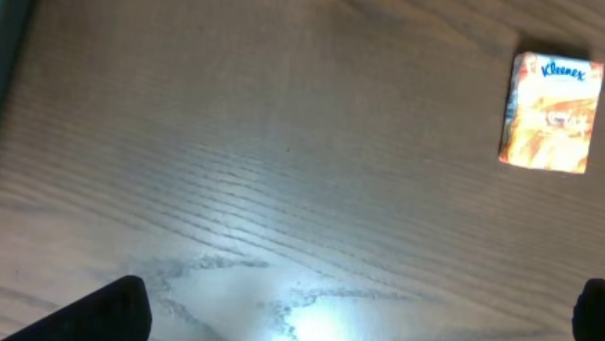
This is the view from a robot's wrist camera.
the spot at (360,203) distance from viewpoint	0.319 m.
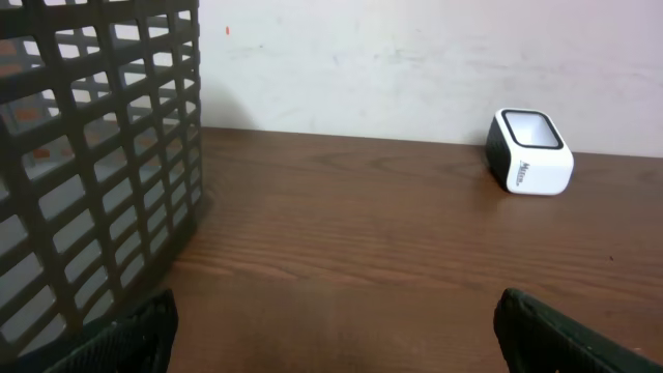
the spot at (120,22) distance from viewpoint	0.190 m.
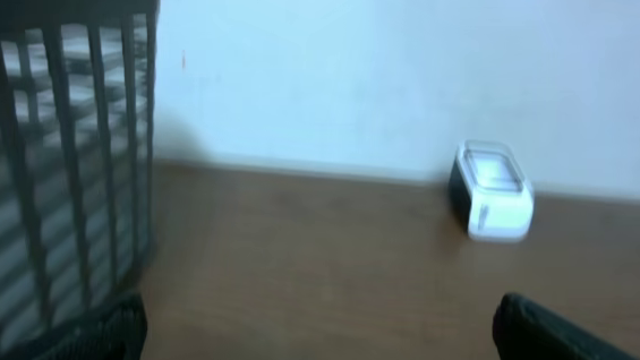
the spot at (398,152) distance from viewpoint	0.613 m.
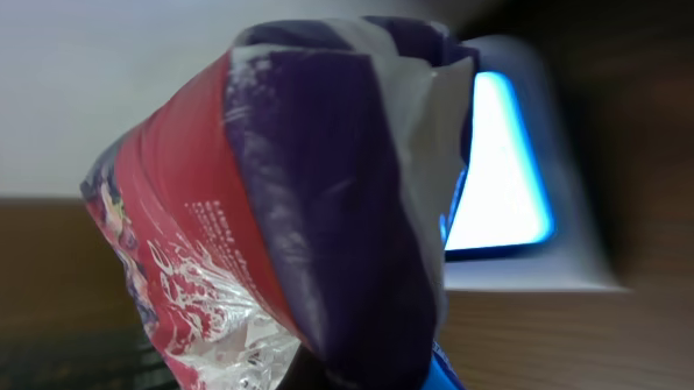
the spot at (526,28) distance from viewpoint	0.211 m.
